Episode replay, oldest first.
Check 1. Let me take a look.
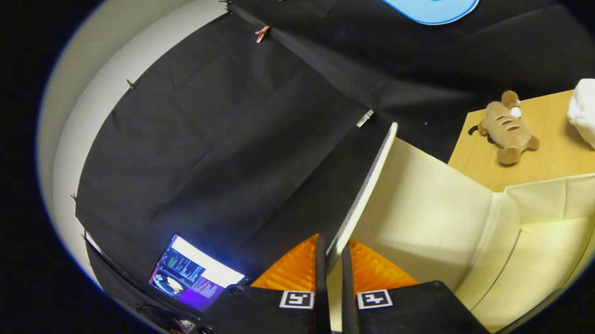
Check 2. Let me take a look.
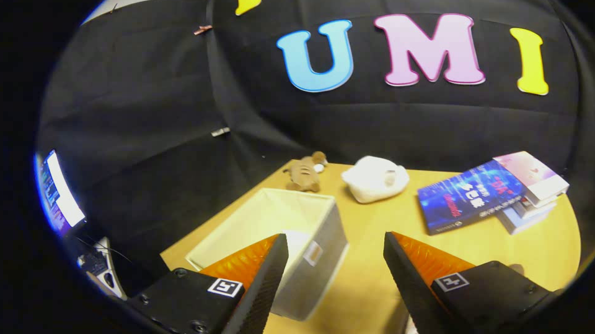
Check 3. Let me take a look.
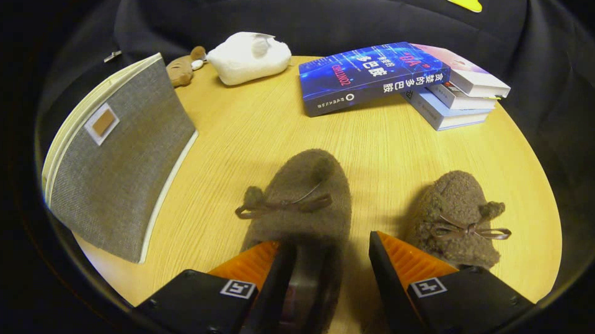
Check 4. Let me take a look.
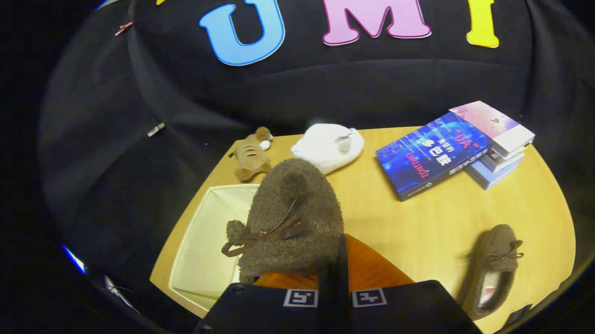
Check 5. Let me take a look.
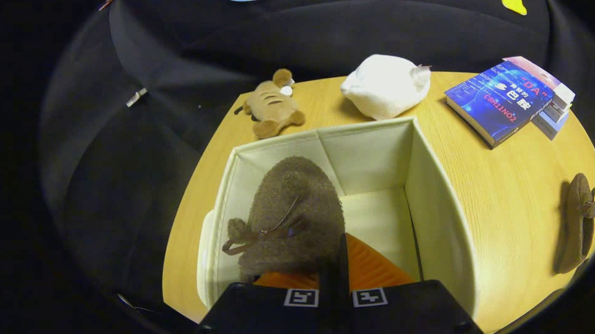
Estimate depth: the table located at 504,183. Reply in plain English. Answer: About 20.9 centimetres.
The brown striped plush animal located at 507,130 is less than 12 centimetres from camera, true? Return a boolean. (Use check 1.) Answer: false
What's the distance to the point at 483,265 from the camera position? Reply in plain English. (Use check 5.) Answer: It's 16.5 centimetres away.
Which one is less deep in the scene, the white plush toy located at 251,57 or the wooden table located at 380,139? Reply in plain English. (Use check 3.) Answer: That would be the wooden table.
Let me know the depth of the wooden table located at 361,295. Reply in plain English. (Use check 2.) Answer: Around 31.1 centimetres.
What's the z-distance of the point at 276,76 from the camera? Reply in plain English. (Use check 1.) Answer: Roughly 90.7 centimetres.
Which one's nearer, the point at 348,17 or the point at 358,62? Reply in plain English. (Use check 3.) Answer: The point at 358,62 is nearer the lens.
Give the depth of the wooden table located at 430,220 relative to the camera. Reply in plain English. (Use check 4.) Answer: I'd estimate 34.7 centimetres.
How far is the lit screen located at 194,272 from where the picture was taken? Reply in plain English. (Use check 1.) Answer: Depth: 60.1 centimetres.
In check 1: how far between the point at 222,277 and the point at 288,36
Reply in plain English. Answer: Somewhere around 131.7 centimetres.
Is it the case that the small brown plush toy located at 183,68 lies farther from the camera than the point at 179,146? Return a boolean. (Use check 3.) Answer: true
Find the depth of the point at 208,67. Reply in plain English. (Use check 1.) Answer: Depth: 88.9 centimetres.
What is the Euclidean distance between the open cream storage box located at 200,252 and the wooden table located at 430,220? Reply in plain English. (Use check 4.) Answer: Best guess: 47.7 centimetres.
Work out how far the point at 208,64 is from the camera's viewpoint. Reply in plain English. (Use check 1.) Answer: The point at 208,64 sits about 89.2 centimetres away.
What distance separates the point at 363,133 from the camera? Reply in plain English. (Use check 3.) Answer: It's about 28.7 centimetres away.
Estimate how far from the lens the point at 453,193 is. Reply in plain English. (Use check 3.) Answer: Its depth is about 14.1 centimetres.
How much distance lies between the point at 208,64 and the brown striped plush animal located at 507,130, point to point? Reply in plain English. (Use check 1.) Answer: 128.7 centimetres
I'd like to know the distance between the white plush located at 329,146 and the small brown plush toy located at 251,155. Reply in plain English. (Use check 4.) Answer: Looks like 30.1 centimetres.
